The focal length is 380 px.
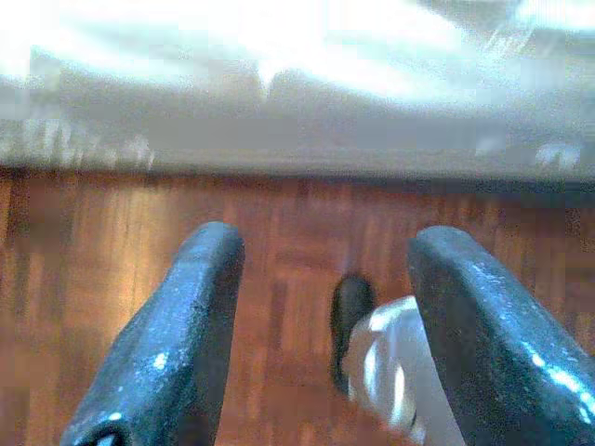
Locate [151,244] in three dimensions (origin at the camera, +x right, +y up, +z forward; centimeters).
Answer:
(-27.8, -3.9, 69.6)

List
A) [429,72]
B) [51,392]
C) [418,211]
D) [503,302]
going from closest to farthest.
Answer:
[503,302]
[429,72]
[418,211]
[51,392]

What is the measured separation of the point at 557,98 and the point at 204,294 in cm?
29.6

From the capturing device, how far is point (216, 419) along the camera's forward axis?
7.4cm

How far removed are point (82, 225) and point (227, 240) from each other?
0.731 metres

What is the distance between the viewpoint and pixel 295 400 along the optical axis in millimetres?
686

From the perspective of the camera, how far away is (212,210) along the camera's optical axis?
68.4cm

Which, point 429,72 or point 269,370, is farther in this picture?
point 269,370

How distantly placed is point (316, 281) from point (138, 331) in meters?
0.625

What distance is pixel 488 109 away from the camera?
0.285 m

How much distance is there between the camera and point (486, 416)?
6.5cm

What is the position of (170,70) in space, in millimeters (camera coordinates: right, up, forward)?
(-94, 111, 269)

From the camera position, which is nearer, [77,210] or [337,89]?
[337,89]

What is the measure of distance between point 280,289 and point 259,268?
0.054 m

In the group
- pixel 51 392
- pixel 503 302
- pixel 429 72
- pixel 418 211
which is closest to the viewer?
pixel 503 302

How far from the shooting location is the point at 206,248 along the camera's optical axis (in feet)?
0.265

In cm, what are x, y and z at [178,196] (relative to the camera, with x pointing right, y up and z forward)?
(-22.2, 5.0, 68.4)

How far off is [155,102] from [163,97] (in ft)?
0.034

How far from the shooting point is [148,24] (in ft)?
0.809

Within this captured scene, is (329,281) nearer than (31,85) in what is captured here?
No

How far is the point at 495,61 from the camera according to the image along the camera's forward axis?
9.65 inches

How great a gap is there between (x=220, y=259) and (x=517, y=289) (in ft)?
0.187

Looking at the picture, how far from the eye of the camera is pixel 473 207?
65.3 centimetres
